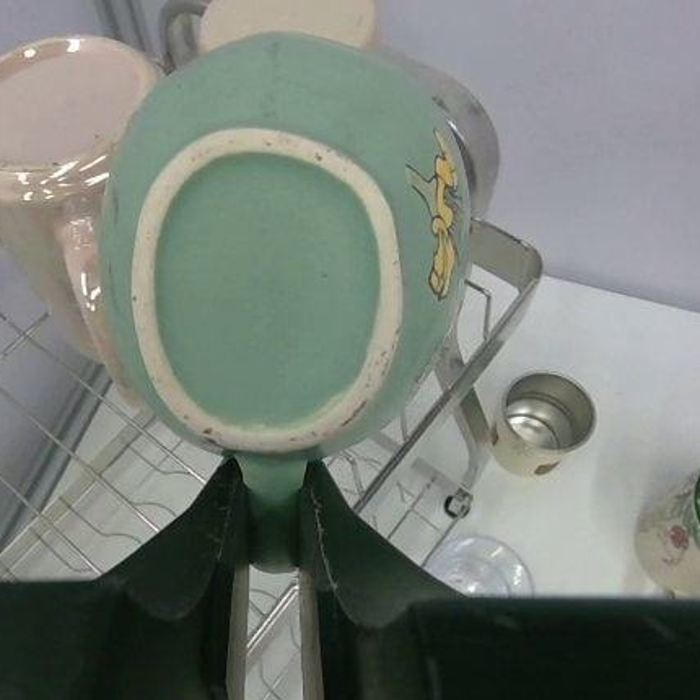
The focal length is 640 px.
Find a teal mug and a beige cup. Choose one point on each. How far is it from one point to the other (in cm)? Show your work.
Teal mug: pixel (285, 223), depth ≈ 9.3 cm
Beige cup: pixel (36, 122), depth ≈ 21.9 cm
Offset across the image ≈ 10.8 cm
Depth offset = 21.9 - 9.3 = 12.6 cm
Distance = √(offset across the image² + depth offset²) = √(10.8² + 12.6²) = 16.6 cm
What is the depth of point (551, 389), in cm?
56.8
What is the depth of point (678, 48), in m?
0.46
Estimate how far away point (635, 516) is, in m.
0.58
